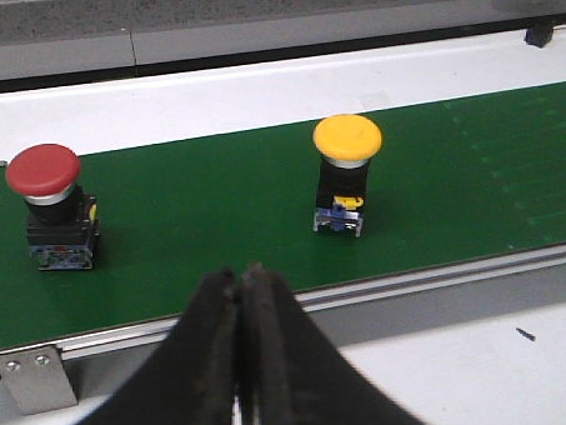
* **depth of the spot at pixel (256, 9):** 58 cm
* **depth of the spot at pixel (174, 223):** 39 cm
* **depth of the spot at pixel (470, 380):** 40 cm
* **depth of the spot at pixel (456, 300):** 44 cm
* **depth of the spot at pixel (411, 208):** 40 cm
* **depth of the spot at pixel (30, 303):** 35 cm
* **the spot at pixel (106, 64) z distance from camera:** 59 cm
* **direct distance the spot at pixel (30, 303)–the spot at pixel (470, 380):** 27 cm
